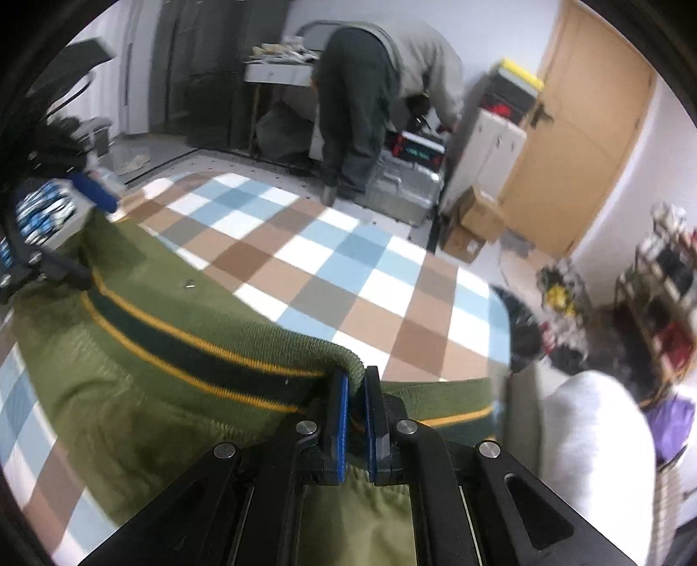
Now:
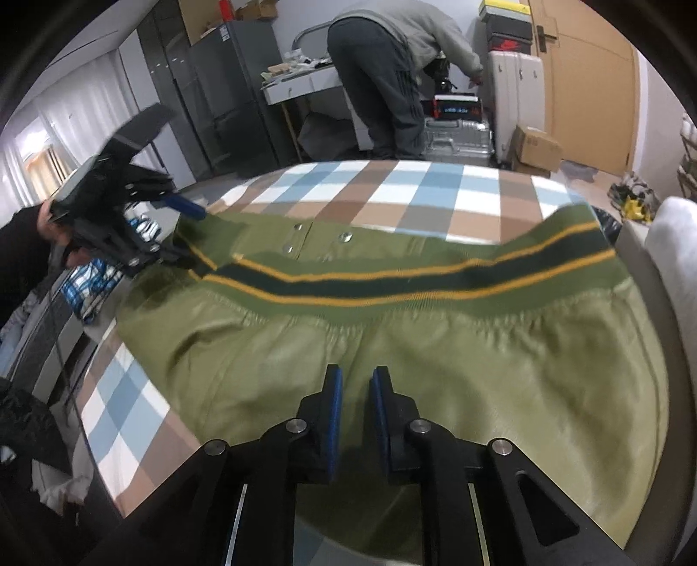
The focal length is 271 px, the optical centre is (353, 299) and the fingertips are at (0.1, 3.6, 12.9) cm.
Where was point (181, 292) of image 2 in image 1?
[68, 324]
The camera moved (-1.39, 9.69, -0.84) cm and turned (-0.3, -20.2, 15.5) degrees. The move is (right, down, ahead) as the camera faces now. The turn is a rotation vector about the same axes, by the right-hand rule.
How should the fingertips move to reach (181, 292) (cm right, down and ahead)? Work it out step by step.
In image 1: (68, 324)
Lens distortion: too large to triangulate
Depth ≈ 21.4 cm
Right of the camera ≈ -16.0 cm
Down from the camera ≈ -0.6 cm
From the fingertips = (right, down, depth) − fingertips = (-16.0, -0.6, 21.4) − (0.1, 3.6, 12.9) = (-16.1, -4.2, 8.5) cm
If I closed now, would that point be between the fingertips? no
